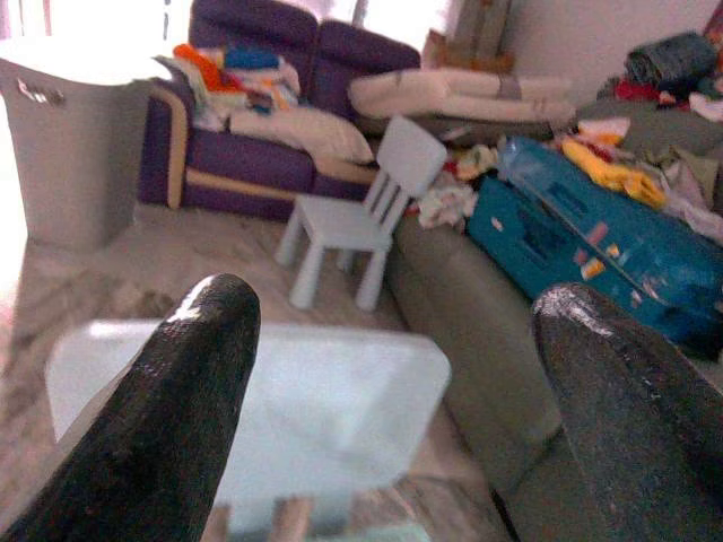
Looking at this photo, is point x=546, y=242 or point x=217, y=281 farther from where the picture was taken?
=> Looks like point x=546, y=242.
Which is nearer in depth, point x=236, y=421 or point x=73, y=316?
=> Point x=236, y=421.
How far away does point x=175, y=361 sit from the point where this was shot, in m?
=> That's 0.067 m.
Need to know how much deeper point x=531, y=171 is than point x=234, y=350. Measure in m.
=> Approximately 1.072 m.
Point x=73, y=316 to point x=175, y=361, how far, in m?
=> roughly 1.403 m
